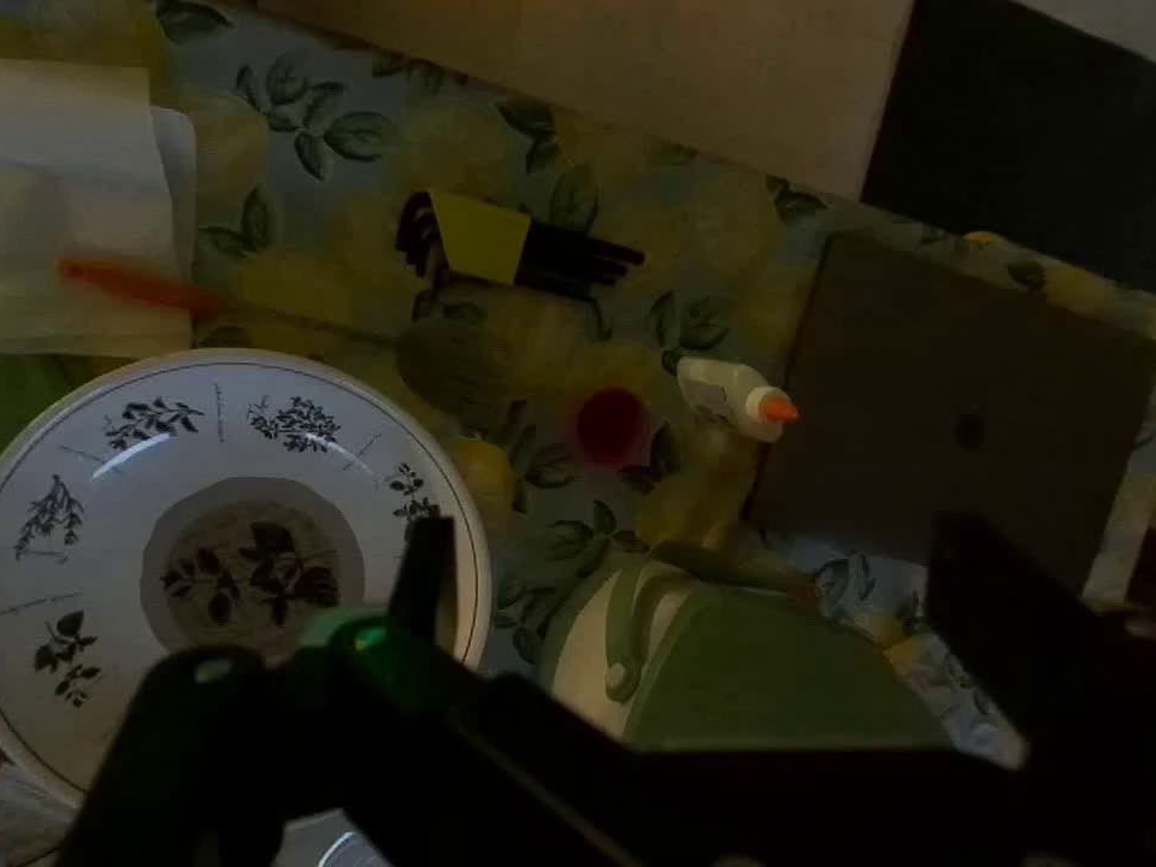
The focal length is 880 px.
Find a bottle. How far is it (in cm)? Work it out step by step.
Position in the image: (726, 393)
Opposite edges: (723, 423), (748, 367)
Apparent span = sqrt((748 - 723)^2 + (423 - 367)^2) = 61 px
Actual span: about 4.5 cm
Depth = focal length * actual span / apparent span = 880 * 4.5 / 61 = 64.9 cm
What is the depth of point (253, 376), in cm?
57.3
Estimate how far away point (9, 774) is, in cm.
60.0
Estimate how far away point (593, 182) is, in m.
0.656
